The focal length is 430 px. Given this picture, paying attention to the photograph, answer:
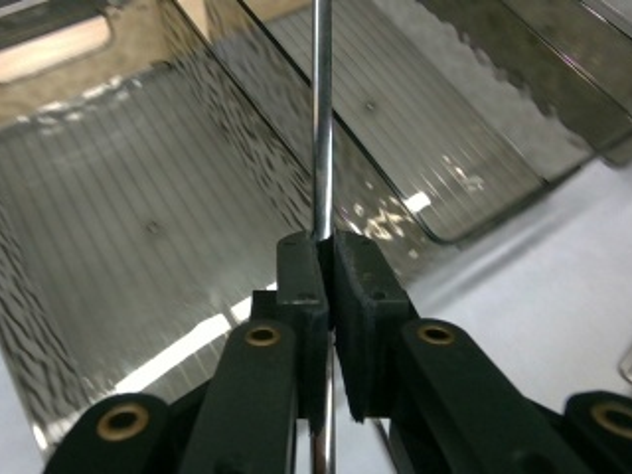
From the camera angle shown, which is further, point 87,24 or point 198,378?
point 87,24

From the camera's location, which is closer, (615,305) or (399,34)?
(615,305)

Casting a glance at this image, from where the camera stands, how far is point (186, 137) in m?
0.300

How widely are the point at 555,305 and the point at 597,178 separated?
11.5cm

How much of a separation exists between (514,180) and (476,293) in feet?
0.314

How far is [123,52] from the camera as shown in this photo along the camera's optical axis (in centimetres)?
30.0

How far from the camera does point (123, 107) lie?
0.305 meters

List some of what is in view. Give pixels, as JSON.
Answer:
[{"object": "chopstick", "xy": [322, 127]}]

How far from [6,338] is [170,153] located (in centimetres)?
16.5

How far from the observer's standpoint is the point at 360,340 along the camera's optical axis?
0.255 feet

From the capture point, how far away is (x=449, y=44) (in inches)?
13.32

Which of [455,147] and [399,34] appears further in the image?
[399,34]

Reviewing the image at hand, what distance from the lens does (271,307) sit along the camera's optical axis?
87 mm

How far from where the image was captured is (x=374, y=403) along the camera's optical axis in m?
0.077

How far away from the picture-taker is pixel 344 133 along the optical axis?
226 mm

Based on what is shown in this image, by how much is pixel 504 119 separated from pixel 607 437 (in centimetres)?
31.2

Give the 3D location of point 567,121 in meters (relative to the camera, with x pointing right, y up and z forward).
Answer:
(0.162, 0.075, 0.286)

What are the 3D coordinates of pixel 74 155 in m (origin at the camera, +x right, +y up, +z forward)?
(-0.167, 0.057, 0.284)
